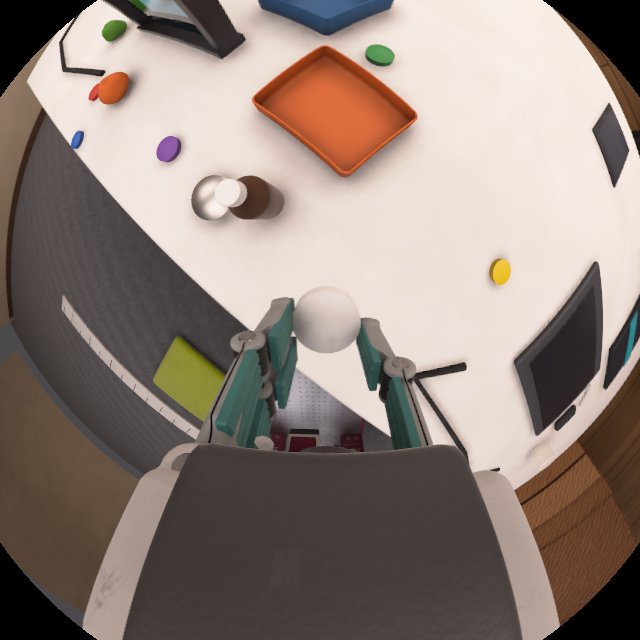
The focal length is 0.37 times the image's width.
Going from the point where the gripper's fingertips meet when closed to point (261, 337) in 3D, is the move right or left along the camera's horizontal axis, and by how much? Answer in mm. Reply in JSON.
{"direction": "left", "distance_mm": 27}

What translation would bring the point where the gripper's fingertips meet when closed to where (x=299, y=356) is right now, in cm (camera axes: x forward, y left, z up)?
(22.3, 3.5, -4.2)

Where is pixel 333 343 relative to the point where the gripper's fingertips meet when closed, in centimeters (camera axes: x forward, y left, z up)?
(0.5, -0.4, 0.1)

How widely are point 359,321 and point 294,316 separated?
0.122ft

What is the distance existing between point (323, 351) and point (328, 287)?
39 mm

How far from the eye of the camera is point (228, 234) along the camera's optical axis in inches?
11.11

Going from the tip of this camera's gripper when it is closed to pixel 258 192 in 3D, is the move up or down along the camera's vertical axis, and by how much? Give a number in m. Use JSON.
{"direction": "up", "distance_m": 0.126}

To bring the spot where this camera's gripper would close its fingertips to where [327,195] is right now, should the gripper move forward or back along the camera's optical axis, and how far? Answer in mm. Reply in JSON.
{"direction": "forward", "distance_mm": 129}

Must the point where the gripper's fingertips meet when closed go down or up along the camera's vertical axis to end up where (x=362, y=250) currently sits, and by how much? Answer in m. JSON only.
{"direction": "up", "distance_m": 0.103}

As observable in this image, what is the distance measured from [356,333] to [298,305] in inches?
1.47

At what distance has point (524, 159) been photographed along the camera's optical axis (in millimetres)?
207

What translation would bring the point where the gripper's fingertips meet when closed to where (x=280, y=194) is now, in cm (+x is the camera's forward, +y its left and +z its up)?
(10.9, 4.9, 15.8)

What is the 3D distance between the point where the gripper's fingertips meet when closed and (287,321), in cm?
2.8

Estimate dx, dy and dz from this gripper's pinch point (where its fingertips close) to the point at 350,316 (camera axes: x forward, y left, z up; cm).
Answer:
(-0.2, -1.3, 1.6)

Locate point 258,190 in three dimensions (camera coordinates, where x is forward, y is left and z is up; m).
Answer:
(0.179, 0.054, 0.113)

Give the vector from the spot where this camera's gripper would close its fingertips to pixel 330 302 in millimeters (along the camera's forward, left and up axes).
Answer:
(-5, -2, 24)

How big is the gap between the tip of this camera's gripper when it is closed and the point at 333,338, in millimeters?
6

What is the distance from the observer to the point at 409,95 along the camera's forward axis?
0.634 feet

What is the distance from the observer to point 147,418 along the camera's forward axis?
5.174 feet

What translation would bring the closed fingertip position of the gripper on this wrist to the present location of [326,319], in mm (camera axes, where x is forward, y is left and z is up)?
(-2, 0, 15)
